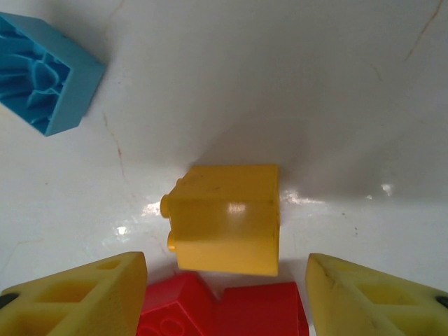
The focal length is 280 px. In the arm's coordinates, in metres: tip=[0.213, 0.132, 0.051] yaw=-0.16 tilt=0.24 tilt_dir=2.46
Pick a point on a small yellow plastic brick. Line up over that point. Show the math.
Small yellow plastic brick: at (224, 219)
Spot straight below the gripper: (229, 256)
Error right in the image ≈ -0.002 m
Error up in the image ≈ 0.015 m
Image right, in the arm's axes = (cos(yaw), sin(yaw)) = (cos(-0.16), sin(-0.16)) = (0.987, -0.159)
Image up, in the arm's axes = (-sin(yaw), cos(yaw)) = (0.159, 0.987)
Move = error right × image right + error up × image up = -0.002 × (0.987, -0.159) + 0.015 × (0.159, 0.987) = (0.000, 0.015) m
Target = tip + move = (0.213, 0.132) + (0.000, 0.015) = (0.213, 0.147) m
Distance to move = √(0.000² + 0.015²) = 0.015 m
Lined up already (within 0.02 m)? 0.015 < 0.02, so yes
